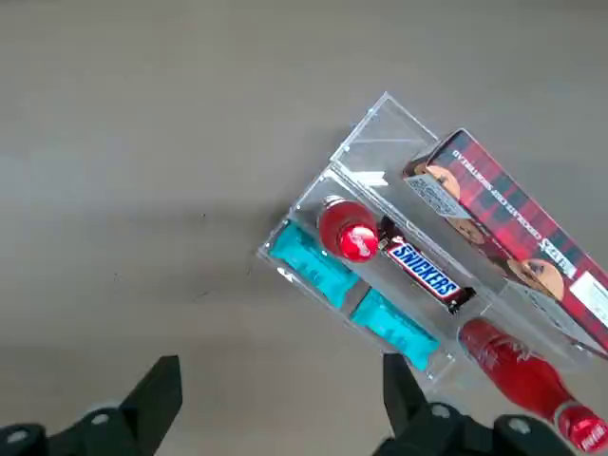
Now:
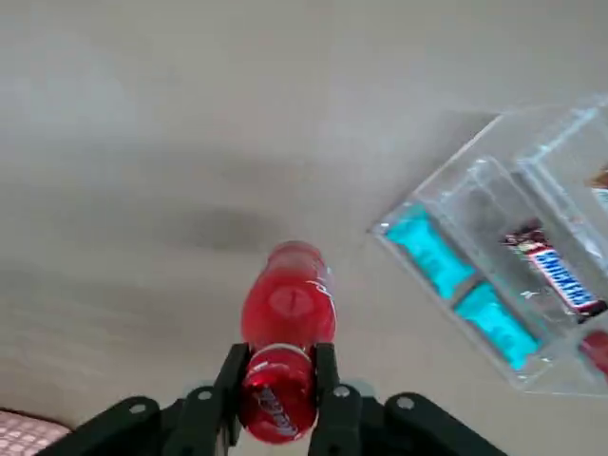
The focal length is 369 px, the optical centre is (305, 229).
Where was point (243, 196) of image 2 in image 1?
[128, 234]
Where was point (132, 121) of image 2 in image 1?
[12, 176]
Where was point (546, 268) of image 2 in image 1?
[406, 262]
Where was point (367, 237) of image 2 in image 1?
[252, 259]
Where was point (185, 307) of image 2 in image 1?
[87, 352]
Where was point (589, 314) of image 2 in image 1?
[457, 303]
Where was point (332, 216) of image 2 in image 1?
[216, 241]
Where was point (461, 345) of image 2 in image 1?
[366, 353]
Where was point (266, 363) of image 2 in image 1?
moved
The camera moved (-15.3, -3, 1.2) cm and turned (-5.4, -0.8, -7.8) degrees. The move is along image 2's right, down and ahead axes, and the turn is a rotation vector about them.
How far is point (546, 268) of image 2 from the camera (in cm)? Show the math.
Match in image 1: (406, 262)
Lens distortion: small
Without the rotation = (406, 262) rotated by (5.4, 0.8, 7.8) degrees = (408, 241)
Shift in x = 408 − 546 = -138 px
Pixels from centre = 408 − 305 = 103 px
Depth = (focal length × move right − pixels from centre × move ahead) / shift = (369 × (-15.3) − 103 × 1.2) / (-138) = (-5645.7 − 123.6) / (-138) = -5769.3 / (-138) = 41.8 cm
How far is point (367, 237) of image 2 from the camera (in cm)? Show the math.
Match in image 1: (252, 259)
Lens distortion: small
Without the rotation = (252, 259) rotated by (5.4, 0.8, 7.8) degrees = (256, 217)
Shift in x = 256 − 367 = -111 px
Pixels from centre = 256 − 305 = -49 px
Depth = (focal length × move right − pixels from centre × move ahead) / shift = (369 × (-15.3) − (-49) × 1.2) / (-111) = (-5645.7 − (-58.8)) / (-111) = -5586.9 / (-111) = 50.3 cm
